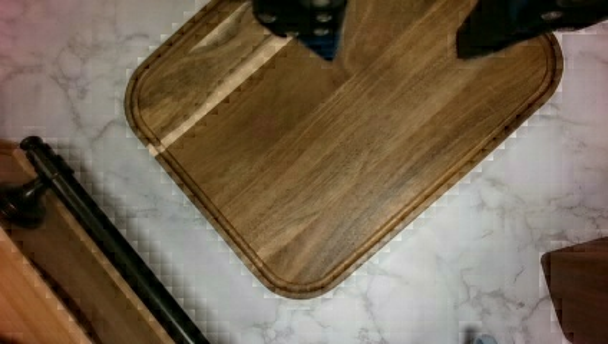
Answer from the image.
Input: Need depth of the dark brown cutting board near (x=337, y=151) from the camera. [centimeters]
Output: 45.5
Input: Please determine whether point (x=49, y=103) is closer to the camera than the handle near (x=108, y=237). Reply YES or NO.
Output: NO
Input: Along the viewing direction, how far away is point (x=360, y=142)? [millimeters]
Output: 454
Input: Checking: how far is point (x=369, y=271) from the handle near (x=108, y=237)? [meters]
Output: 0.251
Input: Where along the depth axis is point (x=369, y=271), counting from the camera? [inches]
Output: 18.0
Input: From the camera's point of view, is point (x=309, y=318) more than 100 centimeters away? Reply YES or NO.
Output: NO
